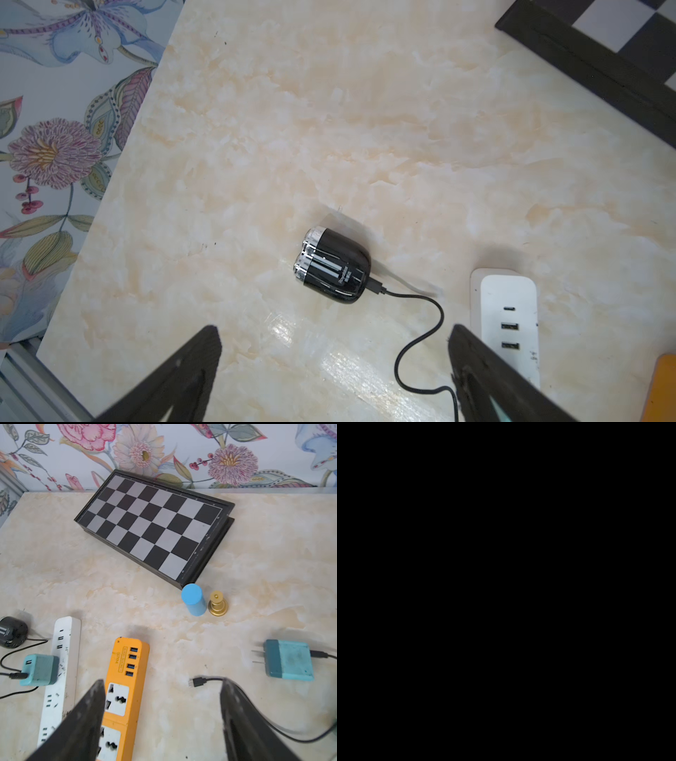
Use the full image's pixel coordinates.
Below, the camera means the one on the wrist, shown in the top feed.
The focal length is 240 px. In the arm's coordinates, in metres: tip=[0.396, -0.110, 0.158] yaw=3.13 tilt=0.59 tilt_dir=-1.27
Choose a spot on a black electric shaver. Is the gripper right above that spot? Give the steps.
Black electric shaver: at (332, 270)
Spot straight below the gripper: (361, 278)
Gap right in the image ≈ -0.026 m
Gap up in the image ≈ 0.007 m
Image right, in the arm's axes = (cos(yaw), sin(yaw)) = (cos(3.13), sin(3.13)) = (-1.000, 0.012)
Image up, in the arm's axes = (-sin(yaw), cos(yaw)) = (-0.012, -1.000)
Move = gap right × image right + gap up × image up = -0.026 × (-1.000, 0.012) + 0.007 × (-0.012, -1.000) = (0.026, -0.007) m
Goal = tip + move = (0.396, -0.110) + (0.026, -0.007) = (0.422, -0.117) m
Distance to move = √(0.026² + (-0.007)²) = 0.027 m
Lined up (within 0.02 m)? 0.027 ≥ 0.02, so no
